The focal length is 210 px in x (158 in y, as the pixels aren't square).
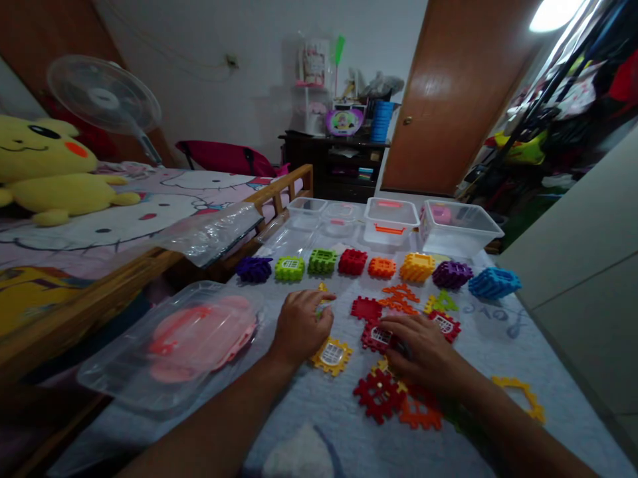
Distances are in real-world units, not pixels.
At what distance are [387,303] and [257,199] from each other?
1.726 feet

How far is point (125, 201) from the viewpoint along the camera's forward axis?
3.053 feet

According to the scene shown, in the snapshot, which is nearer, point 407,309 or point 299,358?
point 299,358

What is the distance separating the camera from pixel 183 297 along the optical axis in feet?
1.28

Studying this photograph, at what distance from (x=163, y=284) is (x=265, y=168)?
1117 mm

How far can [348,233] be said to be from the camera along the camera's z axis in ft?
2.02

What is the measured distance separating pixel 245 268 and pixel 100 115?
1593 mm

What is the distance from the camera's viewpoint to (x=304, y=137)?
5.861 feet

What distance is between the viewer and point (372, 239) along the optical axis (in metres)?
0.59

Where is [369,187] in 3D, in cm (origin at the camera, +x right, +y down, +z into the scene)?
(48.1, -64.5, 189.9)

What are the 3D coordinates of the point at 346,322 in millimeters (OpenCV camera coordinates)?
(49, 194, 362)

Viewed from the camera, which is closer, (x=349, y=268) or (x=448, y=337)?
(x=448, y=337)

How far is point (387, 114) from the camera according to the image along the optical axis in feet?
4.98

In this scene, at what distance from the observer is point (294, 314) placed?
0.29m

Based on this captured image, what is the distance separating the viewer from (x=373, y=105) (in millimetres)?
1602

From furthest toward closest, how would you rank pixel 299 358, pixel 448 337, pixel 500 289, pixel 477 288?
1. pixel 477 288
2. pixel 500 289
3. pixel 448 337
4. pixel 299 358

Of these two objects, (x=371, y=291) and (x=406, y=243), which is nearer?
(x=371, y=291)

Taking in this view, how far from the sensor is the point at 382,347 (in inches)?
12.47

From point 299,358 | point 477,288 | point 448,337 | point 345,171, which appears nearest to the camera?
point 299,358

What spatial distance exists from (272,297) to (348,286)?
5.98 inches

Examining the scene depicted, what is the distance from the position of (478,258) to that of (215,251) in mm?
643

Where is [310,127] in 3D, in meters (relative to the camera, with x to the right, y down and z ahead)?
(-0.063, -1.316, 1.811)

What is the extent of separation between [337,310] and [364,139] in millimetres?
1935
